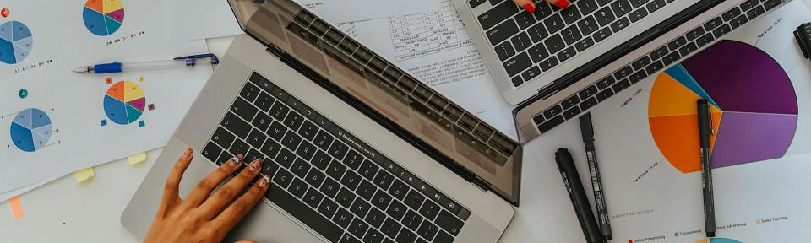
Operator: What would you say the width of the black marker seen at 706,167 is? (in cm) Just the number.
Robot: 1
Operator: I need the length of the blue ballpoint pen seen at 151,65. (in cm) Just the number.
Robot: 15
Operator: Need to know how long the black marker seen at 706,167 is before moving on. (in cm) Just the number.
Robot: 14
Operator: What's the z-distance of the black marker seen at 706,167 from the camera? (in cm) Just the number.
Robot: 75
